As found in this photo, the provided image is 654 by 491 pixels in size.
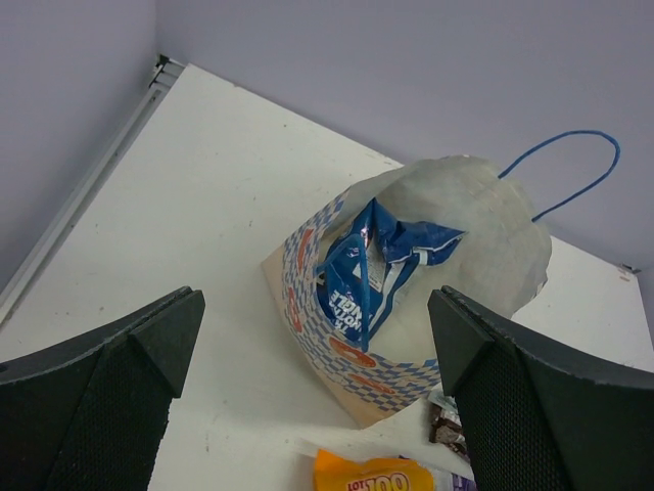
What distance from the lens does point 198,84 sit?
2.323 ft

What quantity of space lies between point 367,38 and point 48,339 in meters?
0.60

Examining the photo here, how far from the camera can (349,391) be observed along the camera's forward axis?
473mm

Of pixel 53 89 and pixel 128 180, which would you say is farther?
pixel 128 180

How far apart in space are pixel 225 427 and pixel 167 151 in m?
0.42

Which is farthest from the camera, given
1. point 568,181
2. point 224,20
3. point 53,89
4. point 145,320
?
point 568,181

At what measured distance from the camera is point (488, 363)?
0.08 metres

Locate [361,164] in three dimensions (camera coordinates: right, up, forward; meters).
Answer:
(0.053, 0.163, 0.769)

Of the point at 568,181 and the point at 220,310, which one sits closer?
the point at 220,310

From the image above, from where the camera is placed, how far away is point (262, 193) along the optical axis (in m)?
0.66

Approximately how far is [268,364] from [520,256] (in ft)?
1.15

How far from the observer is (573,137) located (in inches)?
27.38

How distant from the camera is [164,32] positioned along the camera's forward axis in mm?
677

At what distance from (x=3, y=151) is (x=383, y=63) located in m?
0.53

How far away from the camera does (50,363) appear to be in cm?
8.6

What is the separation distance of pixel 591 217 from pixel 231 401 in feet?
2.67

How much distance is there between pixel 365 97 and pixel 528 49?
0.873ft

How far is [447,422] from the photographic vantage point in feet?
1.83

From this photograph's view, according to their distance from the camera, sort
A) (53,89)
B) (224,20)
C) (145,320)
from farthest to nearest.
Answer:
1. (224,20)
2. (53,89)
3. (145,320)

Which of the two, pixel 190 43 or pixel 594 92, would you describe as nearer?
pixel 594 92

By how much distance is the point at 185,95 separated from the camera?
686mm

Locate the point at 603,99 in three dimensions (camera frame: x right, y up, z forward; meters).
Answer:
(0.431, 0.238, 0.629)

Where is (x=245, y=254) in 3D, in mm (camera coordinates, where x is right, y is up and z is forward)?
(-132, -8, 598)
